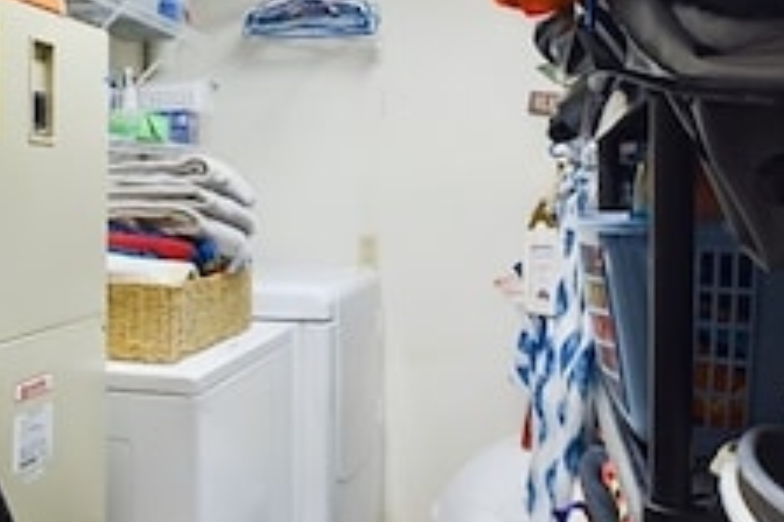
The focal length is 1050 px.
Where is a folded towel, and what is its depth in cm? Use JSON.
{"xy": [180, 166], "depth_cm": 220.1}
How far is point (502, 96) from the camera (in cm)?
319.4
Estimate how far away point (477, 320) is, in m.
3.196
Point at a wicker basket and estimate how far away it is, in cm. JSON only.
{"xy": [176, 317], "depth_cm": 201.8}
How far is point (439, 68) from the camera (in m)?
3.251
